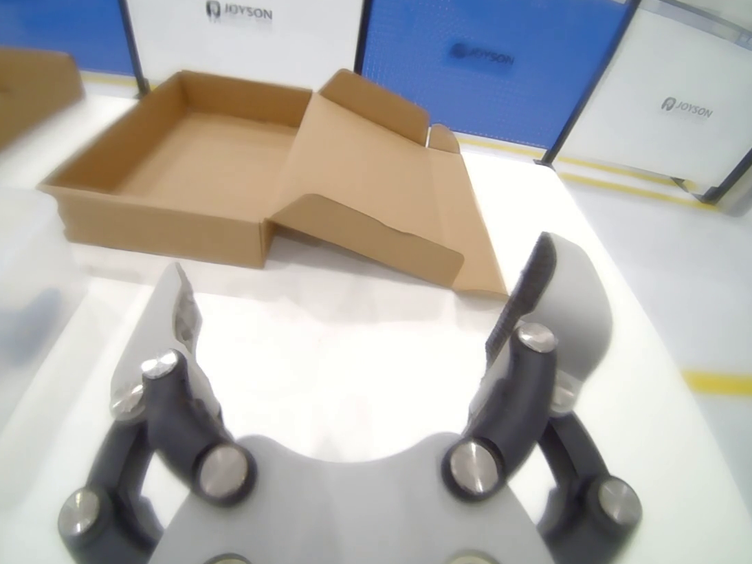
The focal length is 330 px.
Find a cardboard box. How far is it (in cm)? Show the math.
Position in the image: (212, 162)
Edge pixels: (92, 144), (471, 188)
Apparent size = sqrt((471 - 92)**2 + (188 - 144)**2) = 382 px
Real size ~ 49.0 cm
Depth = focal length * real size / apparent size = 330 * 49.0 / 382 = 42.3 cm
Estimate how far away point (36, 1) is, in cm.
196.1
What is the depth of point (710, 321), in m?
1.619
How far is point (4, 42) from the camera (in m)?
2.151
